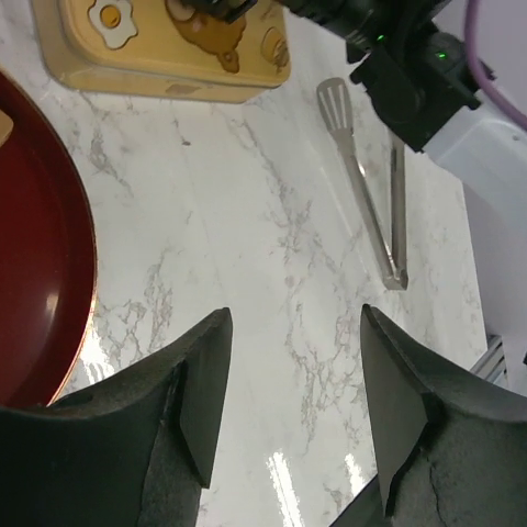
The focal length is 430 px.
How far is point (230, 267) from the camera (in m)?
0.395
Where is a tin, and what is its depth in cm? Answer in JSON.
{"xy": [138, 55], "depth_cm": 27.7}
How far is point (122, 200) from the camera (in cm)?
32.7
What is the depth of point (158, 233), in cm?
34.7
